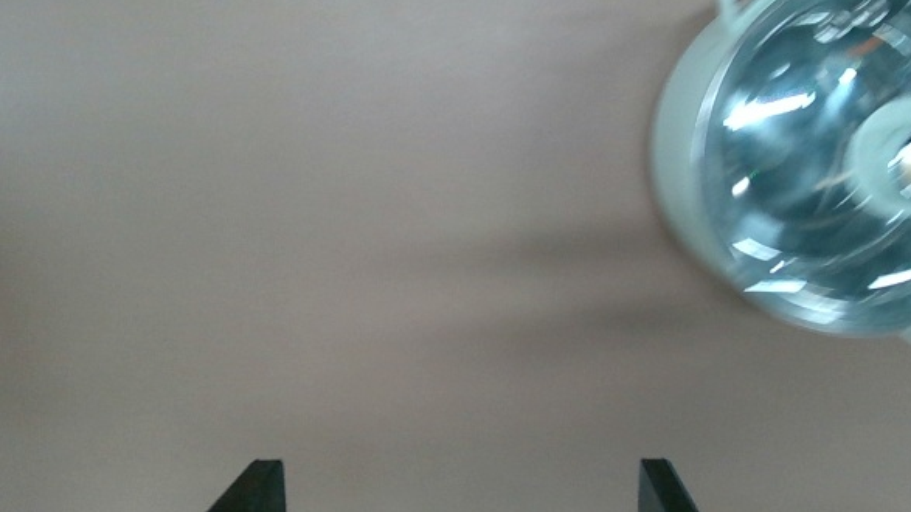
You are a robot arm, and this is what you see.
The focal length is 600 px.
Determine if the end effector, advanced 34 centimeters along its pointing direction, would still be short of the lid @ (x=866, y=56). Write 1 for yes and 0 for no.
0
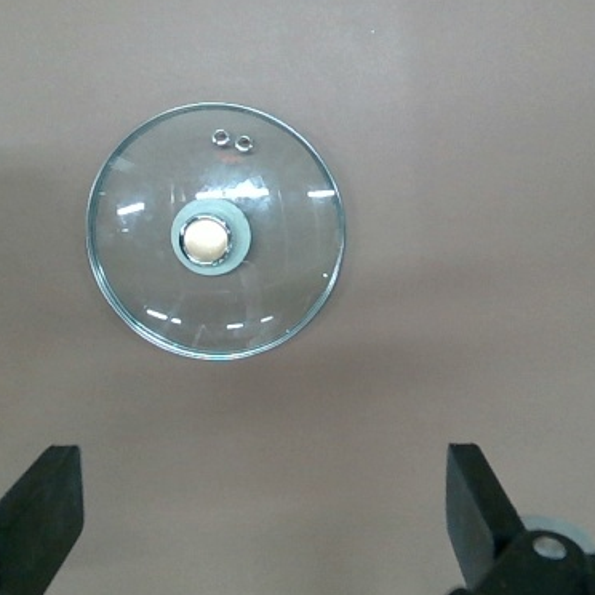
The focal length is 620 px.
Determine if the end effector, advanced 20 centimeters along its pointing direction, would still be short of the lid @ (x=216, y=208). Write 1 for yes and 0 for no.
1
